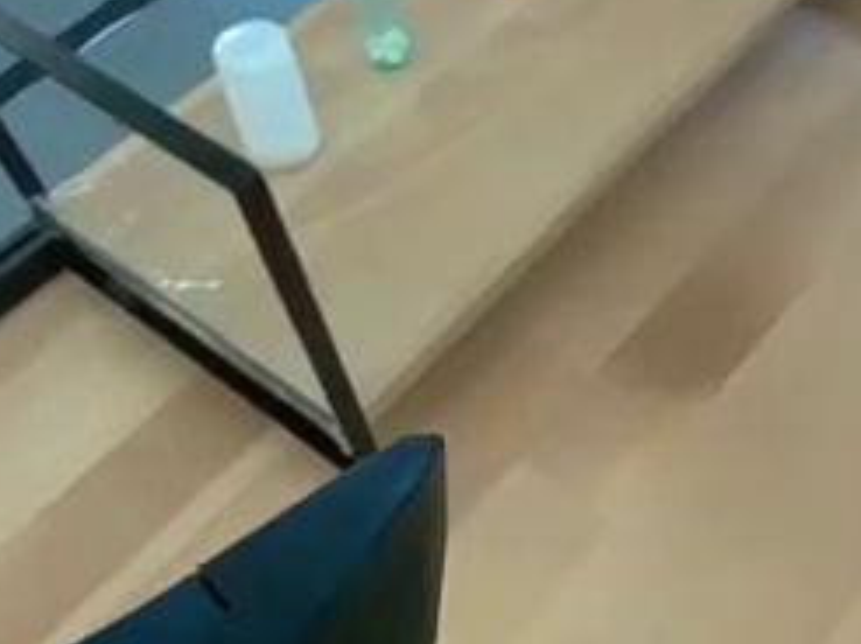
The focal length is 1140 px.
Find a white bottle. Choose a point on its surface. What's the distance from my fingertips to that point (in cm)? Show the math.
Where the fingertips would meet: at (676, 505), depth ≈ 11.0 cm
White bottle: at (267, 99), depth ≈ 48.2 cm
Forward = object depth − fingertip depth = 48.2 − 11.0 = 37.2 cm
Right of the fingertips ≈ -13.9 cm
Down from the fingertips ≈ -10.8 cm
Distance = √(forward² + right² + down²) = √(37.2² + (-13.9)² + (-10.8)²) = 41.2 cm
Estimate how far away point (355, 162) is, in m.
0.511
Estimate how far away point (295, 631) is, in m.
0.070
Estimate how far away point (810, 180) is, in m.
0.553
